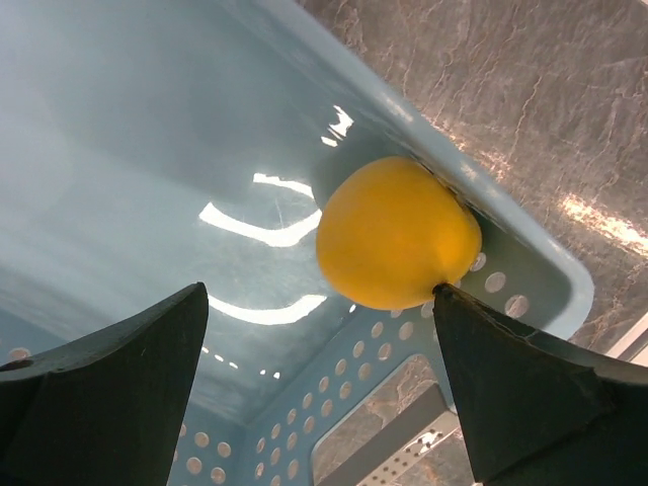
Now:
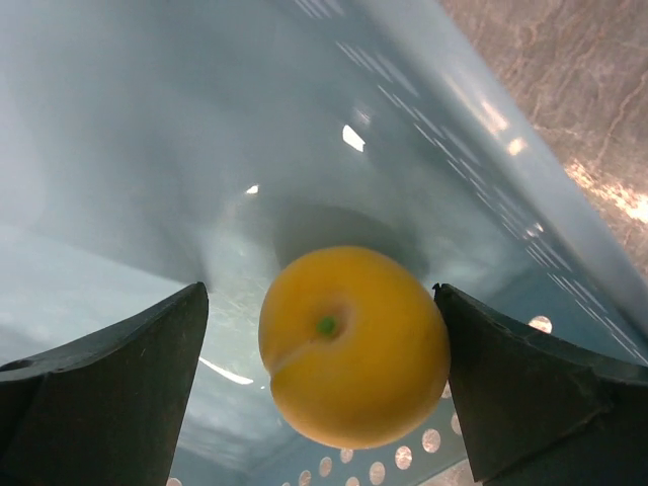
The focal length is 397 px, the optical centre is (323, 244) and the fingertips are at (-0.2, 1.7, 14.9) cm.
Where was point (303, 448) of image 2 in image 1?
[293, 391]
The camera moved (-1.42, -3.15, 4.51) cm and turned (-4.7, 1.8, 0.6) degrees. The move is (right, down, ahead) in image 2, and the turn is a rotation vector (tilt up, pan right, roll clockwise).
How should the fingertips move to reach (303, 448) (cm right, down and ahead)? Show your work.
In image 1: (293, 391)
Lens distortion: small
Corrected for the turn = (293, 391) rotated by (4.7, -1.8, -0.6) degrees = (283, 356)
Disparity in y = 356 - 448 = -92 px
Pixels from centre = 356 - 244 = 112 px
Depth = (focal length × move down - pixels from centre × move ahead) / disparity = (397 × (-3.15) - 112 × 4.51) / (-92) = (-1250.55 - 505.12) / (-92) = -1755.67 / (-92) = 19.1 cm
Right of the camera = (x - centre x) × depth / focal length = (303 - 323) × 19.1 / 397 = -1.0 cm
Down from the camera = (y - centre y) × depth / focal length = (448 - 244) × 19.1 / 397 = 9.8 cm
From the fingertips = (right, down, depth) - fingertips = (-1.0, 9.8, 19.1) - (-0.2, 1.7, 14.9) = (-0.8, 8.1, 4.2) cm
Between the fingers? no
